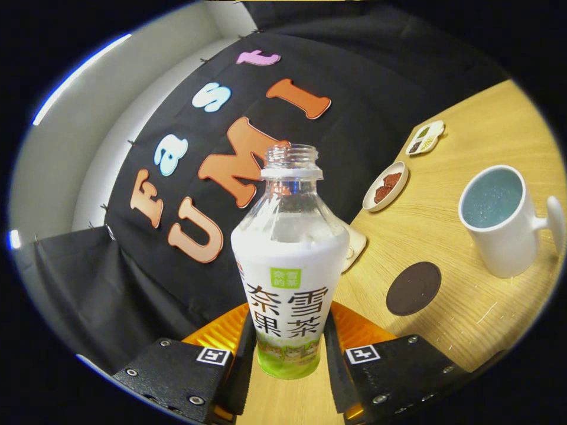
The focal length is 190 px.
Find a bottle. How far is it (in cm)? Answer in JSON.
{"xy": [288, 239], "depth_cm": 7.7}
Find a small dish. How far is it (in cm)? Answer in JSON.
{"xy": [398, 167], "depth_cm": 54.7}
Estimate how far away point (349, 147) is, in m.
0.70
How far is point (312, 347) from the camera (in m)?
0.11
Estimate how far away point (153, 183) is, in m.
0.83
